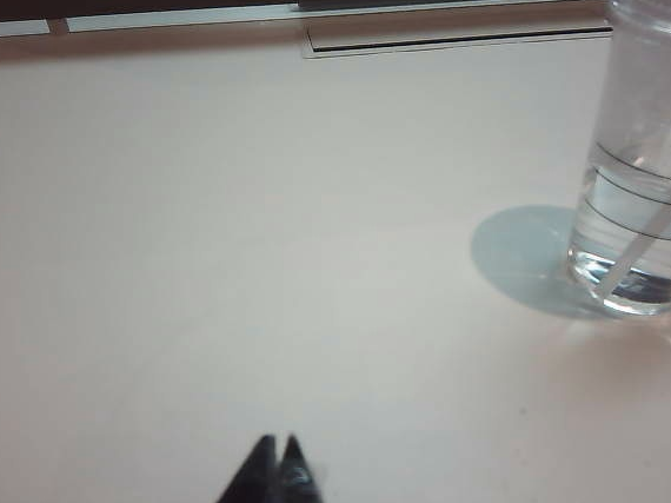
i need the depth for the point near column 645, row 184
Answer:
Roughly 24.2 cm from the viewpoint.
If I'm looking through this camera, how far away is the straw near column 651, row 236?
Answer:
Looks like 25.7 cm.
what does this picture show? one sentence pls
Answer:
A mostly empty white surface with a clear cup of clear liquid and a straw at the right edge, and dark gripper tips at the bottom.
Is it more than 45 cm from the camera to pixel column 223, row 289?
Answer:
no
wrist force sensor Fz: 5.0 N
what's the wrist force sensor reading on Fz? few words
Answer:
5.0 N
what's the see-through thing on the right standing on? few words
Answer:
on the white surface
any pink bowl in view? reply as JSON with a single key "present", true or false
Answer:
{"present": false}
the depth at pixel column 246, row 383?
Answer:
Around 25.5 cm.
